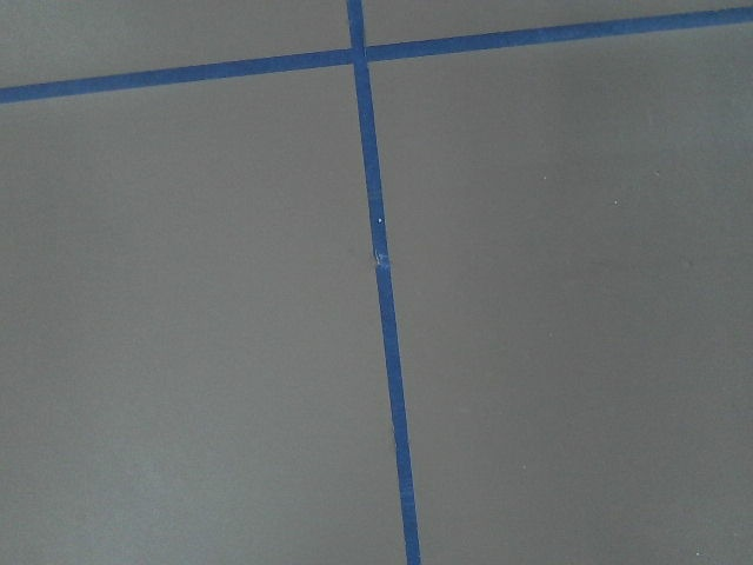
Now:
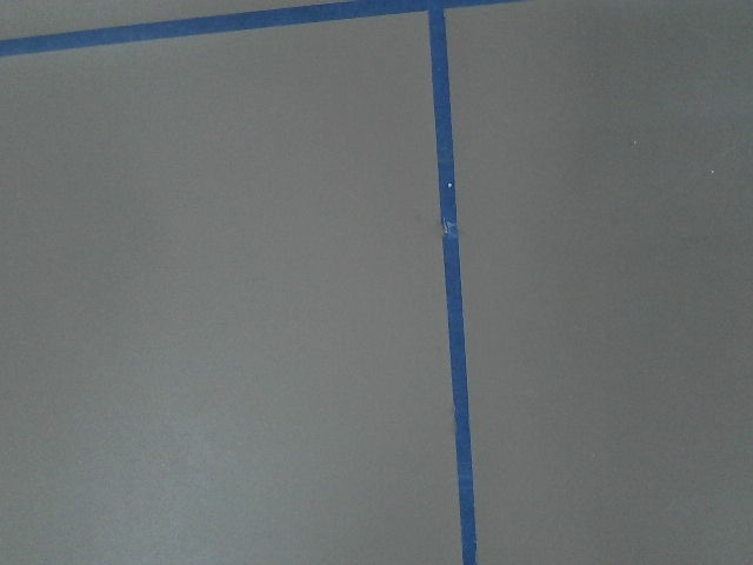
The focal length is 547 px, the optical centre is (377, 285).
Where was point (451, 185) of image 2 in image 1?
[381, 220]
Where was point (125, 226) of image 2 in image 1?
[73, 267]
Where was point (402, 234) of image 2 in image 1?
[338, 267]
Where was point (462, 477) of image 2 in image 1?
[404, 494]
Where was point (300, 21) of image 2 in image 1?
[236, 74]
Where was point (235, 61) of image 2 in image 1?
[176, 111]
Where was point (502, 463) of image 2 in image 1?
[441, 478]
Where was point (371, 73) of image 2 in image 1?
[303, 120]
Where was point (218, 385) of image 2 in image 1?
[167, 416]
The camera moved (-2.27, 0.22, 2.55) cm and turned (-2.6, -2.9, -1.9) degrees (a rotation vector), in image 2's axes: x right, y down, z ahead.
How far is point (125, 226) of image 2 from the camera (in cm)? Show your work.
Same point in image 1: (73, 267)
Lens distortion: small
Without the rotation = (73, 267) rotated by (2.6, 2.9, 1.9) degrees = (109, 233)
Shift in x = 109 - 125 = -16 px
Pixels from centre = 109 - 377 = -268 px
Depth = (focal length × move right - pixels from centre × move ahead) / shift = (547 × (-2.27) - (-268) × 2.55) / (-16) = (-1241.69 - (-683.4)) / (-16) = -558.29 / (-16) = 34.9 cm
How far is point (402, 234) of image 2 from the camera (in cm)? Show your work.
Same point in image 1: (338, 267)
Lens distortion: small
Without the rotation = (338, 267) rotated by (2.6, 2.9, 1.9) degrees = (367, 241)
Shift in x = 367 - 402 = -35 px
Pixels from centre = 367 - 377 = -10 px
Depth = (focal length × move right - pixels from centre × move ahead) / shift = (547 × (-2.27) - (-10) × 2.55) / (-35) = (-1241.69 - (-25.5)) / (-35) = -1216.19 / (-35) = 34.7 cm
